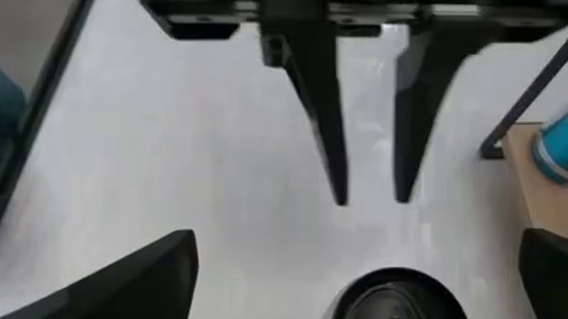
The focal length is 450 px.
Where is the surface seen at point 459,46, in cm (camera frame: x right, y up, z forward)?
(7.3, 4.7, 18.7)

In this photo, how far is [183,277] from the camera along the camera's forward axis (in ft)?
0.323

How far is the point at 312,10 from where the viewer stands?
17.6 cm

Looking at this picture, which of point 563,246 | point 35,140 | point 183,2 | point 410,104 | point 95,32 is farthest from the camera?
point 95,32

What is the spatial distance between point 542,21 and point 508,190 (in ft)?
0.693

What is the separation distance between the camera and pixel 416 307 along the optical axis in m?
0.164

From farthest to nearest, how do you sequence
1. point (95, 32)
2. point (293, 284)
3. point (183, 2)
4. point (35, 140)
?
point (95, 32) → point (35, 140) → point (293, 284) → point (183, 2)

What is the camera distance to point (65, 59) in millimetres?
409

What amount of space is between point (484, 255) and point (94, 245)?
29.1cm

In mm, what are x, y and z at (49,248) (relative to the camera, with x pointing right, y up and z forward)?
(-166, -63, 332)

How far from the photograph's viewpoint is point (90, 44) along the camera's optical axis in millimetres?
417

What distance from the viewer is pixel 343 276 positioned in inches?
12.93

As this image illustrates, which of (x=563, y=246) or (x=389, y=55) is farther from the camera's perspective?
(x=389, y=55)

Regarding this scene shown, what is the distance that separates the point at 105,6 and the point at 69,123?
0.127m

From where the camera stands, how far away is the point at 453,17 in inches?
7.24

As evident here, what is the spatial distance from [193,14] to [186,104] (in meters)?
0.221

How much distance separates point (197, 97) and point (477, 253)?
26.1 cm

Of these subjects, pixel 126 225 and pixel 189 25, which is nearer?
pixel 189 25

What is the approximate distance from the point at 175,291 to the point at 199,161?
10.97 inches

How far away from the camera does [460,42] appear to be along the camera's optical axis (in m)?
0.186

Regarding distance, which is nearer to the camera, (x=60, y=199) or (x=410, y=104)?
(x=410, y=104)

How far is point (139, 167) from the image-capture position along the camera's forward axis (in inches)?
14.34

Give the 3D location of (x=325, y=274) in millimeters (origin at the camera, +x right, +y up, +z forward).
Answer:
(31, -84, 328)
